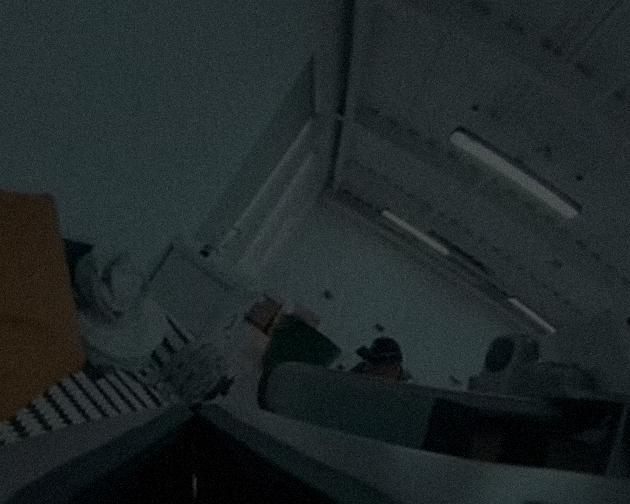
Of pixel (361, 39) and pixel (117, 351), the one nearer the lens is pixel (117, 351).
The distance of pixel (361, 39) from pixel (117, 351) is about 2.48 m.
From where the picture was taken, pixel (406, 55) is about 2.59 m away.
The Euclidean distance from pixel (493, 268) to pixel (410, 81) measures 3.39 m.
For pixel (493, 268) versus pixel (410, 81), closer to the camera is pixel (410, 81).
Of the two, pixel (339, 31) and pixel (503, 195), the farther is pixel (503, 195).
